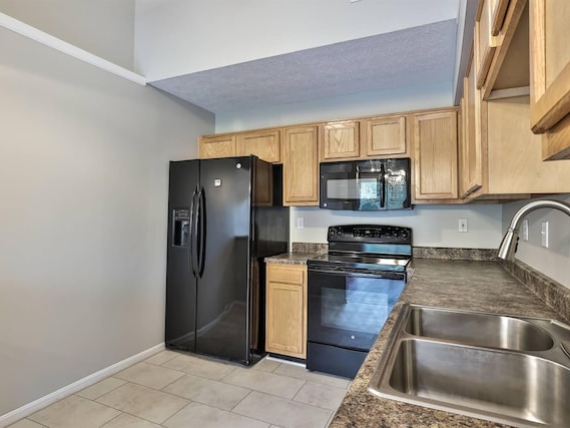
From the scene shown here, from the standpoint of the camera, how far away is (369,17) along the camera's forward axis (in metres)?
2.05

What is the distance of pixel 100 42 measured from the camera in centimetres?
262

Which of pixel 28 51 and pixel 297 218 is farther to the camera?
pixel 297 218

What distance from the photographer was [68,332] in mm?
2273

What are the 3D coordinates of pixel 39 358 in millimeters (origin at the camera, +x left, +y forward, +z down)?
(1609, 2104, 946)

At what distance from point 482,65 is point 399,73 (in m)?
1.62

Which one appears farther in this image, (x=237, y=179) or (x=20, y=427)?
(x=237, y=179)

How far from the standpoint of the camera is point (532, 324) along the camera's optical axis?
1096mm

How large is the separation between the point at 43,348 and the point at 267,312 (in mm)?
1644

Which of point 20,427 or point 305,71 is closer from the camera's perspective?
point 20,427

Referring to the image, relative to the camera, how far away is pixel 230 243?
2822mm

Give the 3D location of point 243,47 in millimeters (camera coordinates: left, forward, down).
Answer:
(308, 2412, -1242)

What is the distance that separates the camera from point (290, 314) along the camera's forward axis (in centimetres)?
283

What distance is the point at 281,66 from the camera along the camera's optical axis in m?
2.50

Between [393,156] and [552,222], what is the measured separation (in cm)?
143

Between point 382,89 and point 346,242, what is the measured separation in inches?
57.6

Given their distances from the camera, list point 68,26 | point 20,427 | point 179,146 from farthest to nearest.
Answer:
point 179,146 → point 68,26 → point 20,427

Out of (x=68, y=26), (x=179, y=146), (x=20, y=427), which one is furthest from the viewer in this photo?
(x=179, y=146)

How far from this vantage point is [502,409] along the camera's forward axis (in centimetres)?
87

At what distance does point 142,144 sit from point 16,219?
116 centimetres

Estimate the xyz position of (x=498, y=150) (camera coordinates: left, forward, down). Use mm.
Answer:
(-870, 1324, -257)

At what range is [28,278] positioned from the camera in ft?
6.73

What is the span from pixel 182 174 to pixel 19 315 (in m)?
1.60
